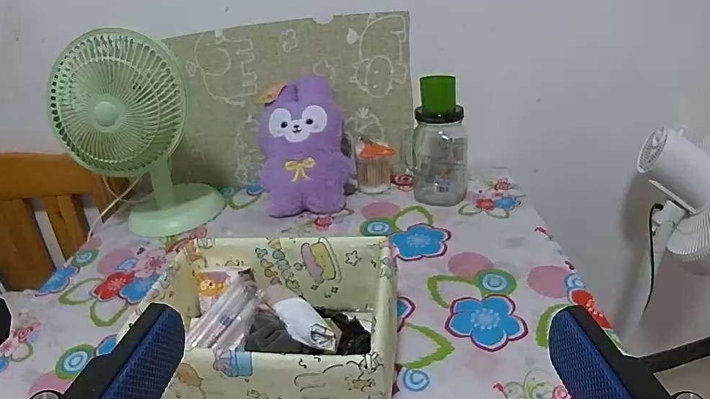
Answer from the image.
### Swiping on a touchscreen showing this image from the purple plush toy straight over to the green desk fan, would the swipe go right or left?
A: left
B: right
A

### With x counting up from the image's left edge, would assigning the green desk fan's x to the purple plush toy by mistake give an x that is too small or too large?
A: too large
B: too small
B

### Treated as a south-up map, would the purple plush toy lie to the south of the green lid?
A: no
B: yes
A

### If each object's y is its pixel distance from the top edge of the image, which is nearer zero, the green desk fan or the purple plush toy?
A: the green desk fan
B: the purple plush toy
A

